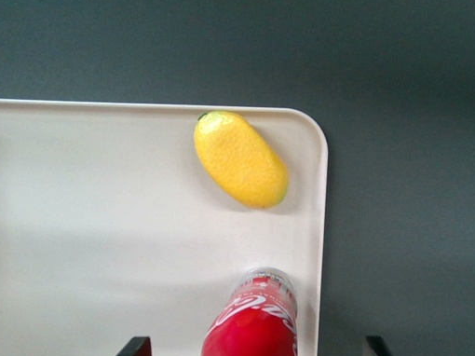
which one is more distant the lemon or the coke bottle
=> The lemon.
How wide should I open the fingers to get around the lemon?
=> ~45 mm.
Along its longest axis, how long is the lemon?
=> ~84 mm.
